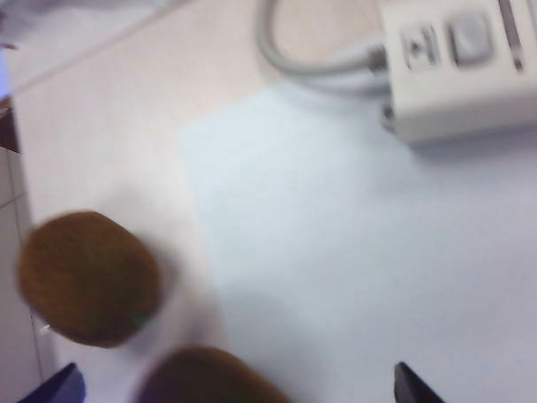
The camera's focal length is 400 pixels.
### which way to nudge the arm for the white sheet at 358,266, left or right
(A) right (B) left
A

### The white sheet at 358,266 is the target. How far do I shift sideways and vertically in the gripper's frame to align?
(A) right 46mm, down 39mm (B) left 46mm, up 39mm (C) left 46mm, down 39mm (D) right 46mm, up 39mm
A

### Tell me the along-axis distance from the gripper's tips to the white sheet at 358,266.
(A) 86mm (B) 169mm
A

